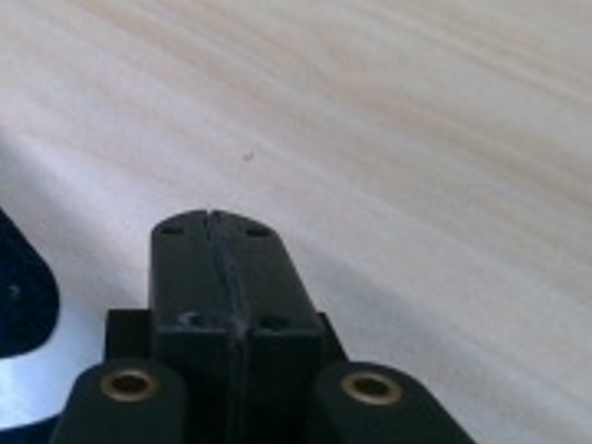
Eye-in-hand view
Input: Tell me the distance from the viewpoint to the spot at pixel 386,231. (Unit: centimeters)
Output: 14.5 cm.
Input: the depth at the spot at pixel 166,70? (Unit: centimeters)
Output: 15.8 cm.
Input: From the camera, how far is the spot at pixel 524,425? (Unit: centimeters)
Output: 13.2 cm.
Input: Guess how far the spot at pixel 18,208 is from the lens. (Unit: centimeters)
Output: 14.0 cm.
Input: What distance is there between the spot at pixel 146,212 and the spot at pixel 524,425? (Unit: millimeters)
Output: 78 mm.
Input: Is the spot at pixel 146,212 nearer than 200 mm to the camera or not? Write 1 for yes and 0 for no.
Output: 1
